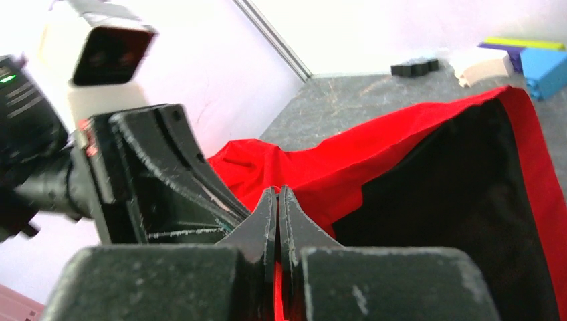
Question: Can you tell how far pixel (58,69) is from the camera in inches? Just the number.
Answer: 6.2

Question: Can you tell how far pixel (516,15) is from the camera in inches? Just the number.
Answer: 13.6

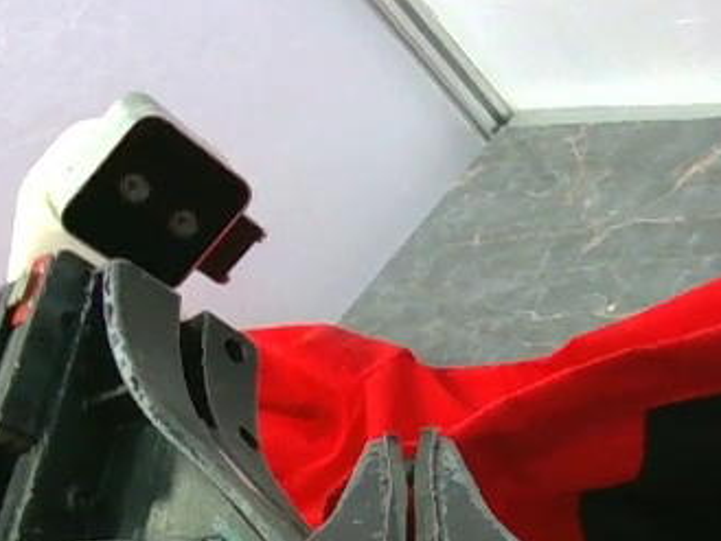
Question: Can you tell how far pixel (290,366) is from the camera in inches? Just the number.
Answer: 23.4

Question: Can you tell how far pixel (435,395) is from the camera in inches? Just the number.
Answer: 21.1

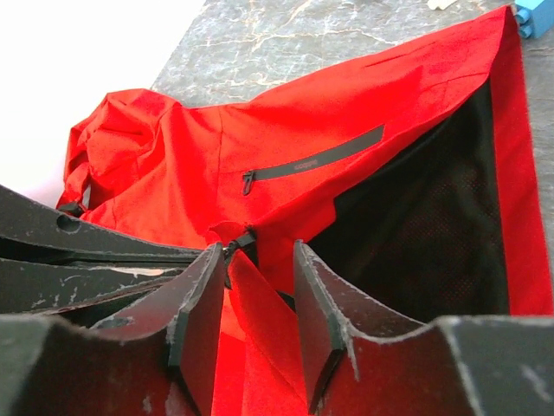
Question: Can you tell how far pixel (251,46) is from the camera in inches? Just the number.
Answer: 21.3

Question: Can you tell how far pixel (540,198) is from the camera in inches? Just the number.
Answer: 10.0

